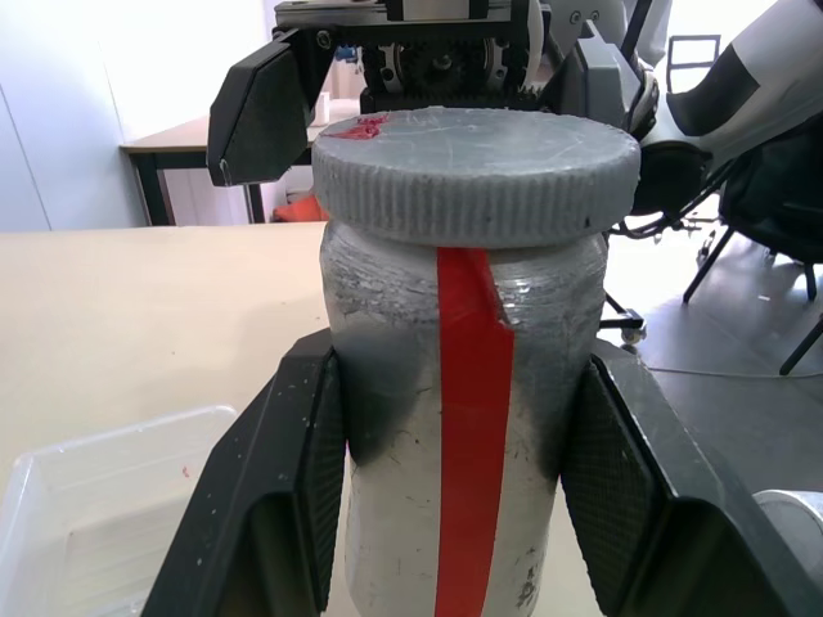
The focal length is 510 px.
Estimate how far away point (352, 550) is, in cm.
10.0
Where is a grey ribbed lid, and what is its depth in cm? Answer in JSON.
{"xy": [479, 179], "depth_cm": 6.0}
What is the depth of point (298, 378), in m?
0.08
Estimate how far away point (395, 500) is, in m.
0.08
